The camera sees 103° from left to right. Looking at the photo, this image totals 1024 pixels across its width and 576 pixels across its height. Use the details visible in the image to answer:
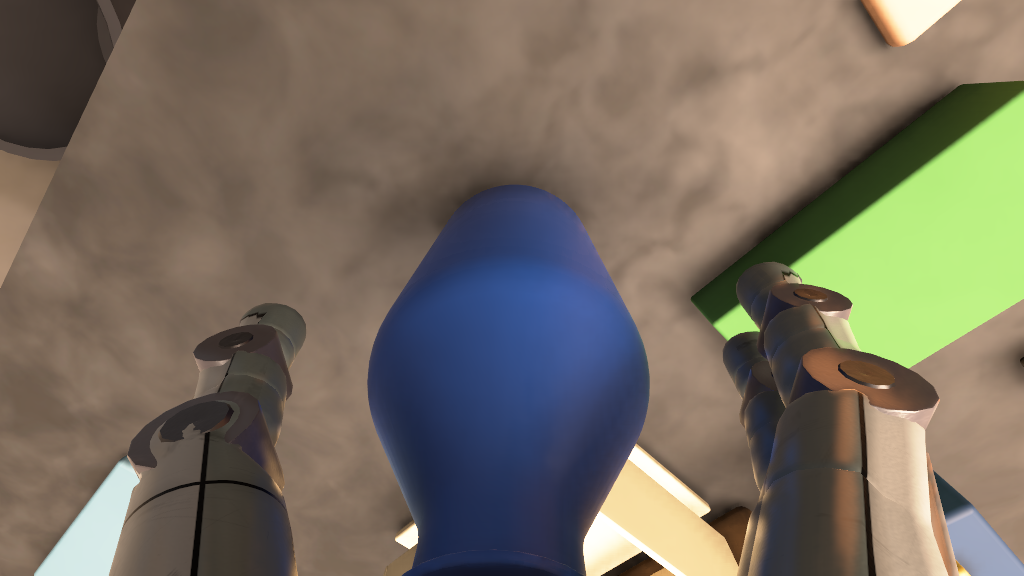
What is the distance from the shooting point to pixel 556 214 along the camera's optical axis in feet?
0.456

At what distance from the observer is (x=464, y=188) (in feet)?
0.594

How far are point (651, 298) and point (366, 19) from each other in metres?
0.170

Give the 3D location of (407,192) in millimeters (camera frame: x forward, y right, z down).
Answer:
(182, -47, -43)

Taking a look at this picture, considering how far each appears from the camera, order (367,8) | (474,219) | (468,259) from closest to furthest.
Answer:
(468,259) → (474,219) → (367,8)

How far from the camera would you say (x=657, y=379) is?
0.219 meters

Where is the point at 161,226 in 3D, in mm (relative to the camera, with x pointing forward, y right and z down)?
(191, -164, -29)

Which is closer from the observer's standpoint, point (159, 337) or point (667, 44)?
point (667, 44)

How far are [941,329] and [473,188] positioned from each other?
207 millimetres

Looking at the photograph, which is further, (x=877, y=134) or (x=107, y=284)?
(x=107, y=284)

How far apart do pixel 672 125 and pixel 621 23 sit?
44 millimetres

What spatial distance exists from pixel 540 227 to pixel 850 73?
0.148 m

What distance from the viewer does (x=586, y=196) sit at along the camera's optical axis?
181 mm

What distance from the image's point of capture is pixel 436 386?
7.3cm

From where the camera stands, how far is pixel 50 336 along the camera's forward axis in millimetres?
217

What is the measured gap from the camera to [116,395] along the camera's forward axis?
23.2cm

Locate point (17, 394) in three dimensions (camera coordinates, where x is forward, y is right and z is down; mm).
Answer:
(233, -282, 61)

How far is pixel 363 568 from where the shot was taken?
0.289 metres

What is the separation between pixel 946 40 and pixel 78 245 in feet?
1.252

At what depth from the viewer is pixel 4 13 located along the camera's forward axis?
2.560ft

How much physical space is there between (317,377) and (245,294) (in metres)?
0.056

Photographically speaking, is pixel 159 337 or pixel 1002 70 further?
pixel 159 337

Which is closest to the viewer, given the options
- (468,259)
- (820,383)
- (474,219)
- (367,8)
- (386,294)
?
(820,383)
